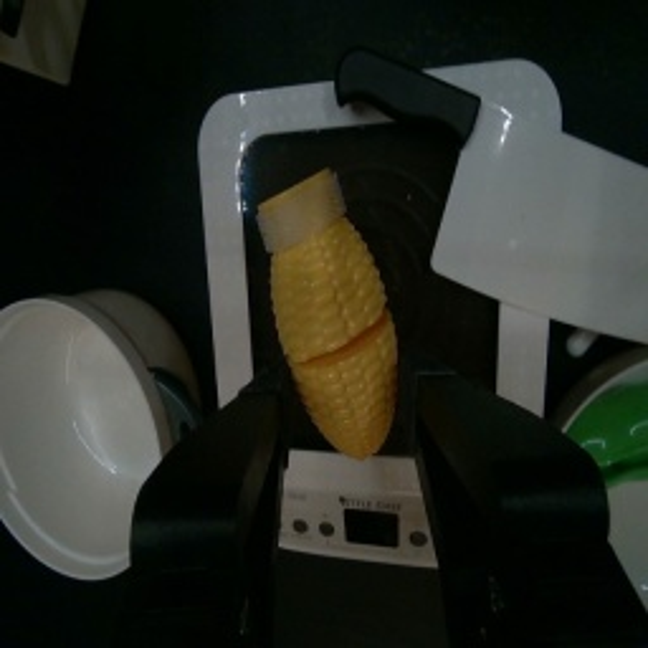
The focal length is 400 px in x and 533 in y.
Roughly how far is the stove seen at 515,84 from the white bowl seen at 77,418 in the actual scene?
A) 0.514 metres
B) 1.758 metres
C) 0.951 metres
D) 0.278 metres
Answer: D) 0.278 metres
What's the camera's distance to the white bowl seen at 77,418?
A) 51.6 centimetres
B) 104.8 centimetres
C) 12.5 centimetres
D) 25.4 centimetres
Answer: D) 25.4 centimetres
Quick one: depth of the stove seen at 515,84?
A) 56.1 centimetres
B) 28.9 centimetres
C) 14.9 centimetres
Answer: C) 14.9 centimetres
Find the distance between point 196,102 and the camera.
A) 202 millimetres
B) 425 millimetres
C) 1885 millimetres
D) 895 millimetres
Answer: A) 202 millimetres
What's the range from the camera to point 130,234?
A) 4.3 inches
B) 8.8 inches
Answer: B) 8.8 inches
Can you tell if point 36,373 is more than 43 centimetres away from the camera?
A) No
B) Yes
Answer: A) No
